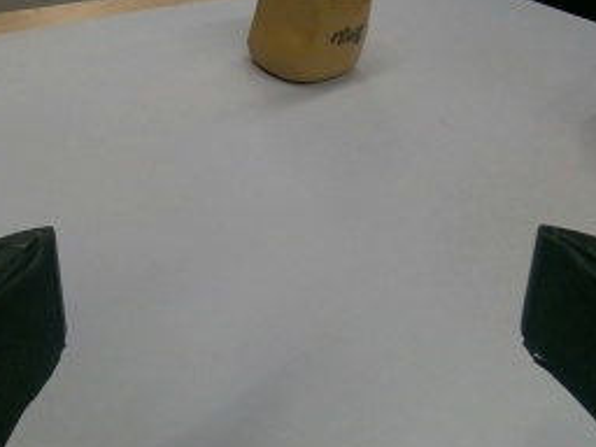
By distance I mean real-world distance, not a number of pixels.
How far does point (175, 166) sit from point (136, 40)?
~163 millimeters

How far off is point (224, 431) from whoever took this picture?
~158 millimeters

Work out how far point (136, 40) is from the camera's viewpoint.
~365 millimeters

